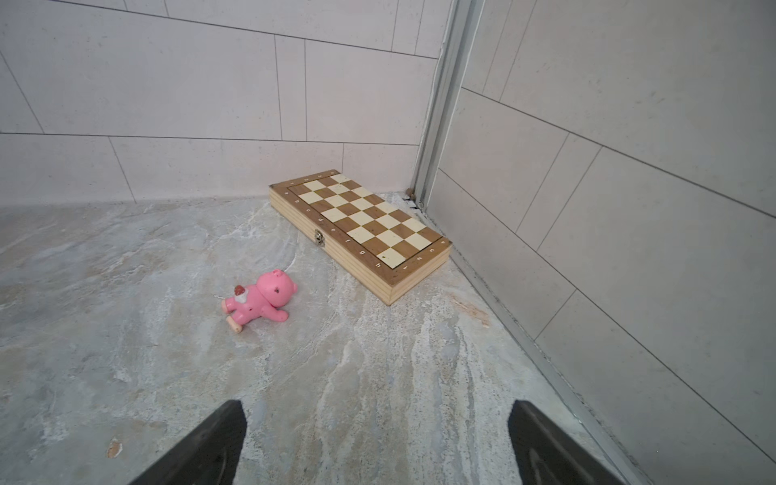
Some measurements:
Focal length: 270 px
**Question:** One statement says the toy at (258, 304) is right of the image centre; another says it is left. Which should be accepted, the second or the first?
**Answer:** the second

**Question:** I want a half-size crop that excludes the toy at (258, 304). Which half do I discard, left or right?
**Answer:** left

